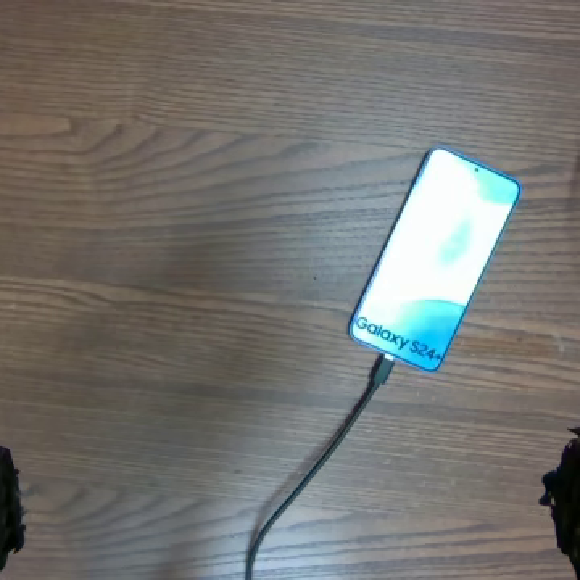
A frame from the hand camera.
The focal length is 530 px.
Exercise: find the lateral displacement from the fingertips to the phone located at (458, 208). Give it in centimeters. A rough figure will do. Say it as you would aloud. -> Right fourteen centimetres.
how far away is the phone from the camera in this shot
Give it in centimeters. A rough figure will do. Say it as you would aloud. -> Thirty-nine centimetres.
